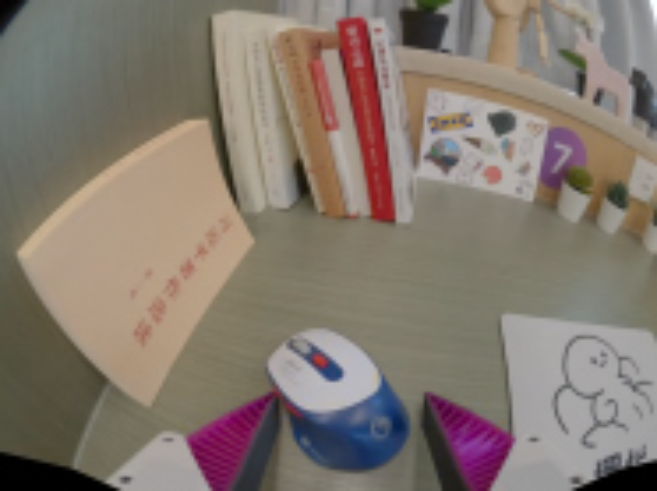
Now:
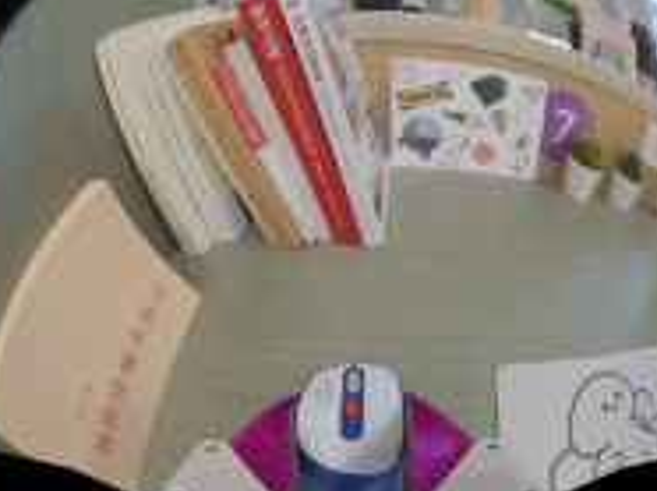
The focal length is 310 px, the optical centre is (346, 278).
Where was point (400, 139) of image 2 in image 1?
[427, 155]
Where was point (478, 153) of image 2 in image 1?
[488, 174]
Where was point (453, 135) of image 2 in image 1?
[470, 157]
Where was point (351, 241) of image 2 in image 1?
[385, 219]
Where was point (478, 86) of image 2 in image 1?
[493, 119]
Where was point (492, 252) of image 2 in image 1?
[496, 242]
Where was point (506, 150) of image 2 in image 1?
[512, 173]
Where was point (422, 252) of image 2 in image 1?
[440, 234]
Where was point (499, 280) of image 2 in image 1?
[501, 260]
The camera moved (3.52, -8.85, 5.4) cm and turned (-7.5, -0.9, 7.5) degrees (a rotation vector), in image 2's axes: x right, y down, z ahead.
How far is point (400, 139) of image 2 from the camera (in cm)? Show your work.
Match in image 1: (427, 155)
Lens distortion: too large to triangulate
Estimated depth ≈ 36.9 cm
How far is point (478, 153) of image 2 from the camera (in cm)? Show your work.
Match in image 1: (488, 174)
Lens distortion: too large to triangulate
Estimated depth ≈ 36.3 cm
